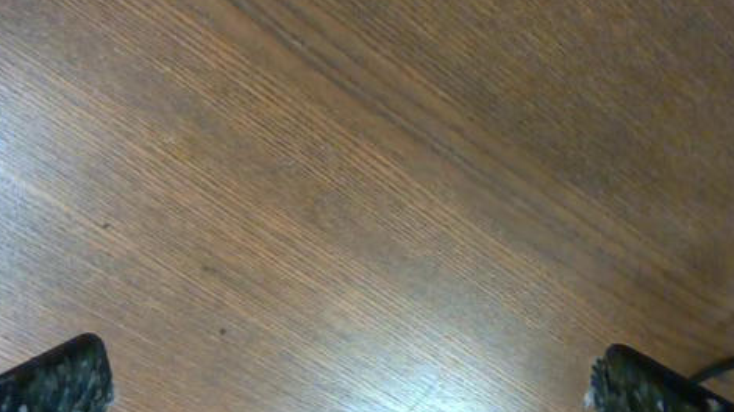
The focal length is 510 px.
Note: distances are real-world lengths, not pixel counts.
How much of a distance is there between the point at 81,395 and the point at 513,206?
0.574 ft

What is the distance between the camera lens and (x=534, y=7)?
0.633 feet

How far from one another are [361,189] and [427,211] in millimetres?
30

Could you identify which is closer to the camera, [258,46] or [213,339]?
[258,46]

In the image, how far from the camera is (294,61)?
0.194 m

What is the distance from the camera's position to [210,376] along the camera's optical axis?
23.4 centimetres

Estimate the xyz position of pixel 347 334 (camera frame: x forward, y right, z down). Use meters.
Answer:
(0.231, -0.009, 0.058)

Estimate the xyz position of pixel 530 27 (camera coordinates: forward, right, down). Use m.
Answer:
(0.195, 0.064, -0.070)

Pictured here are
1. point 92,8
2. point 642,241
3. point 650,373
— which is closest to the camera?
point 650,373

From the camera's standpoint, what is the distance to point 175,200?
208mm

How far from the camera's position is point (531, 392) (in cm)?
24.7

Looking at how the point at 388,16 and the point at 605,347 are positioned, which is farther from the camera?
the point at 605,347

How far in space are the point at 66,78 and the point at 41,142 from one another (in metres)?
0.028

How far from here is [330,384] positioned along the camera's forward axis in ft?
0.783

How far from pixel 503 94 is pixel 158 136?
139 mm

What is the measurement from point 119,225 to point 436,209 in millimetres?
132

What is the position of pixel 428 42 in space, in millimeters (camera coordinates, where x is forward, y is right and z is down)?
(195, 24, -63)

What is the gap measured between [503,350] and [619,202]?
85 mm

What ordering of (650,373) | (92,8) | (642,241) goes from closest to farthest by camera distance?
(650,373), (92,8), (642,241)

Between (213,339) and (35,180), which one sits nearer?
(35,180)

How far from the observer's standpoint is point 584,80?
0.665 ft

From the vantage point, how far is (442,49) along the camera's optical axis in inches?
7.71

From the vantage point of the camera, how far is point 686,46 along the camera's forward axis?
20.1 centimetres
